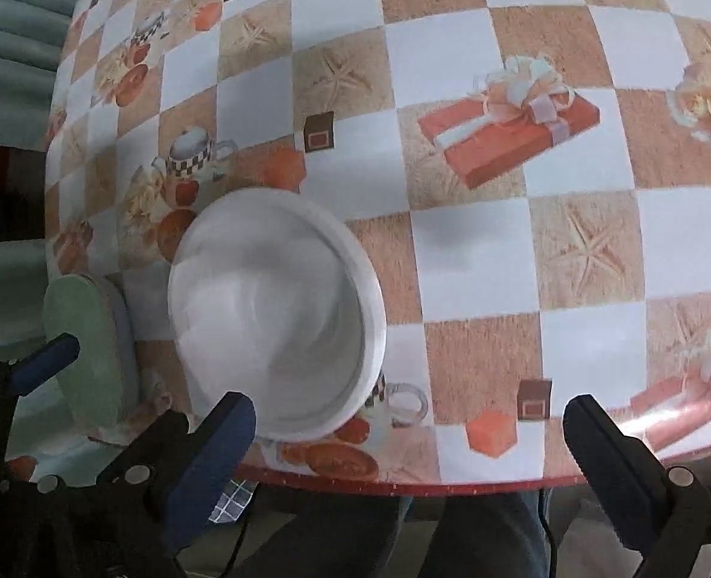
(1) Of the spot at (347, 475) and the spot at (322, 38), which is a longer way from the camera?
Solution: spot at (347, 475)
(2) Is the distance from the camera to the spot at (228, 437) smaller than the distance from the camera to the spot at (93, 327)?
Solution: yes
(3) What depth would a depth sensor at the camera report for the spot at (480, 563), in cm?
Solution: 26.2
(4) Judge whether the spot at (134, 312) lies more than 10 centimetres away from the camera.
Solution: yes
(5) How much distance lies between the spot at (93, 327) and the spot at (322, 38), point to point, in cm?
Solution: 30.3
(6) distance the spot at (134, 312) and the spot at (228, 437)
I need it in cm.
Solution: 25.7
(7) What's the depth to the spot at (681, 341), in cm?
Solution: 15.4
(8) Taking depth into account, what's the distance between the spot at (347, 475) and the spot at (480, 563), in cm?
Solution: 17.5
